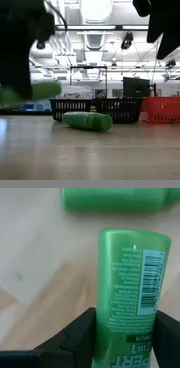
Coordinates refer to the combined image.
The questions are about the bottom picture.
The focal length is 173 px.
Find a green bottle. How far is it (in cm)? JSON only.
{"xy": [129, 294], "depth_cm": 8.2}
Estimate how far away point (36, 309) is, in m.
0.139
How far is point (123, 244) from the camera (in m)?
0.079
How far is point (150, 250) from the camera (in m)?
0.080
